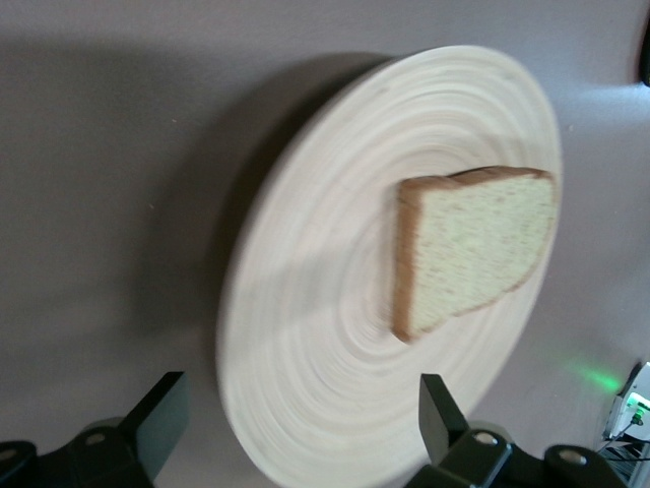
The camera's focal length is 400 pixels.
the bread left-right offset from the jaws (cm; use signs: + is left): -11.3
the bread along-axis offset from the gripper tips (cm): 11.8
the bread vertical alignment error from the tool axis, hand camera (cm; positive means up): +6.6
